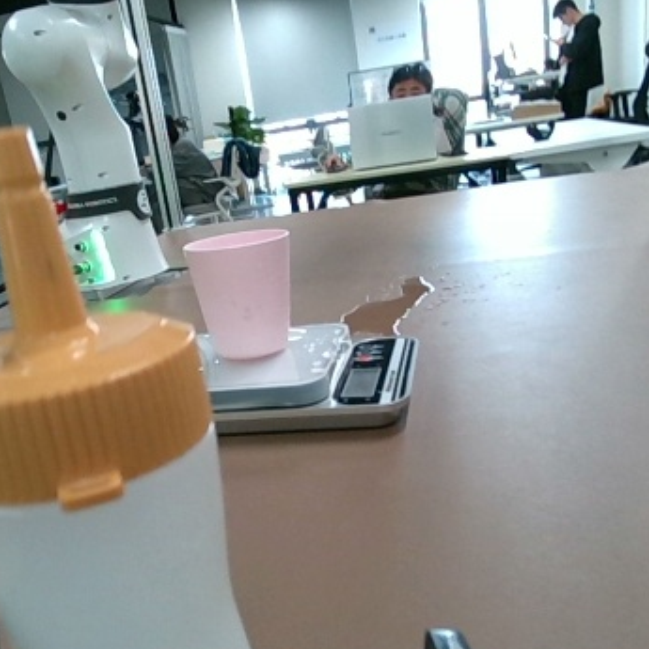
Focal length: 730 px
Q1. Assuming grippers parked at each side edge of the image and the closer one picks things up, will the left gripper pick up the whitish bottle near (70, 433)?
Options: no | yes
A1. yes

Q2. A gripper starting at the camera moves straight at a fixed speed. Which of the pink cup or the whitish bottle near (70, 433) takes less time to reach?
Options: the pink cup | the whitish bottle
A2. the whitish bottle

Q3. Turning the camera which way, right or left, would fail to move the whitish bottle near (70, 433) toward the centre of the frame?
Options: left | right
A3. right

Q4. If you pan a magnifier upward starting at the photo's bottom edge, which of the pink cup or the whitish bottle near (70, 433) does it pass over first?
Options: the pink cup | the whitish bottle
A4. the whitish bottle

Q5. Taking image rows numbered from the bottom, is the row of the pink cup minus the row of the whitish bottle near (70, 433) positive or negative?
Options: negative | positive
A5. positive

